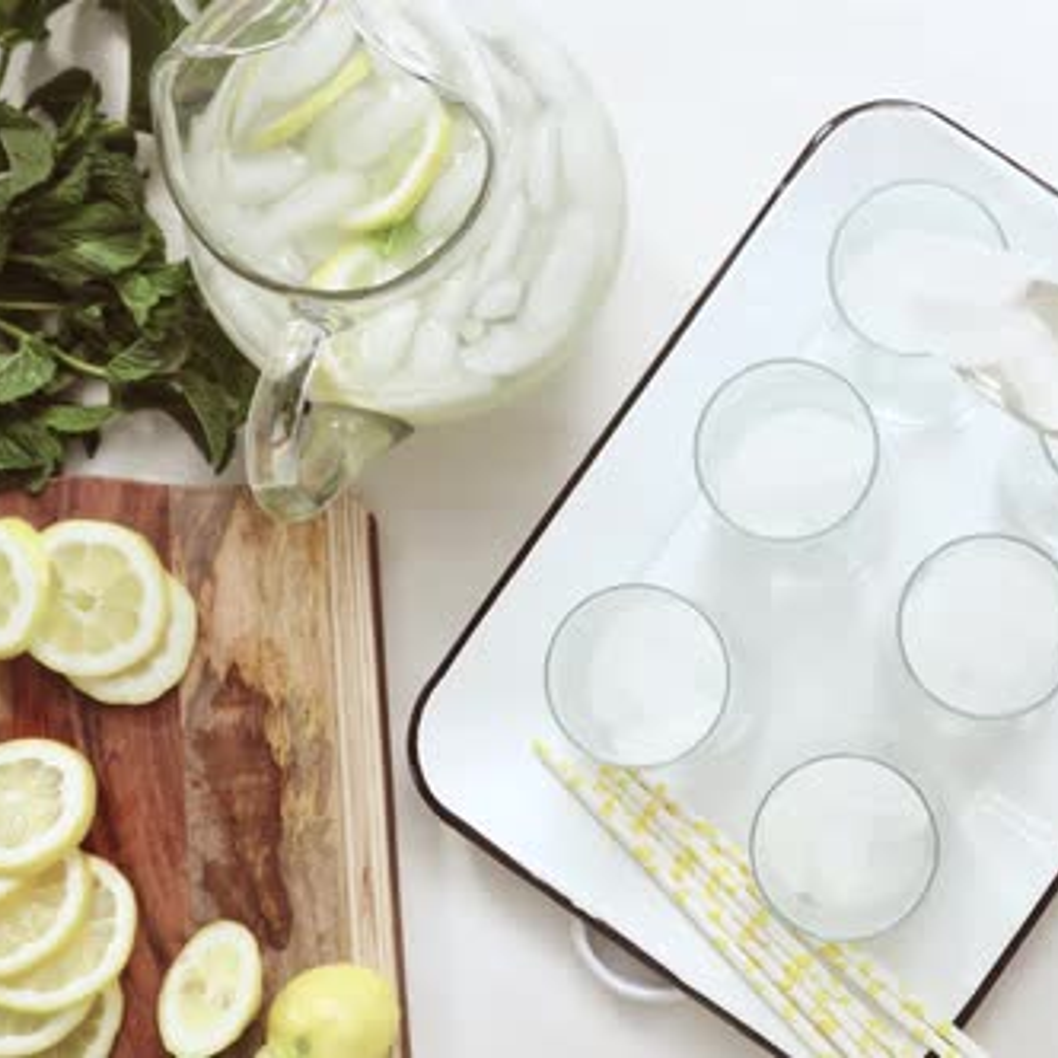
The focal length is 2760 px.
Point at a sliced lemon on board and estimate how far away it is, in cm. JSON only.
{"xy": [103, 600], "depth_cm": 116.9}
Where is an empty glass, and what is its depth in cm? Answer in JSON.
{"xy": [877, 313], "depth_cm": 119.7}
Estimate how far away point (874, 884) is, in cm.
117.9
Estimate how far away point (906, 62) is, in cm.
123.7
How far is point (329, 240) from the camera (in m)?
1.070
